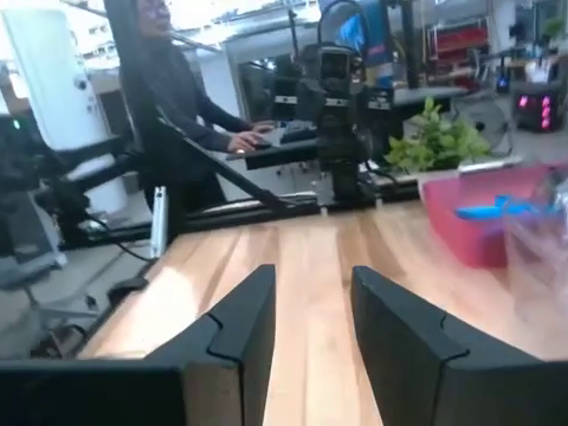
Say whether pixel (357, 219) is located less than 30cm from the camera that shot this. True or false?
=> False
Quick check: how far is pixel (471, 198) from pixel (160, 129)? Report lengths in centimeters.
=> I'd say 59cm.
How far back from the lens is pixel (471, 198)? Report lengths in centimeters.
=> Depth: 60cm.
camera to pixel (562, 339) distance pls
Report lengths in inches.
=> It's roughly 12in from the lens.
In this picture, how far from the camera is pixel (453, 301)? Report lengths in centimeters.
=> 38cm.
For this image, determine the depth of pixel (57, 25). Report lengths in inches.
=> That's 87in.
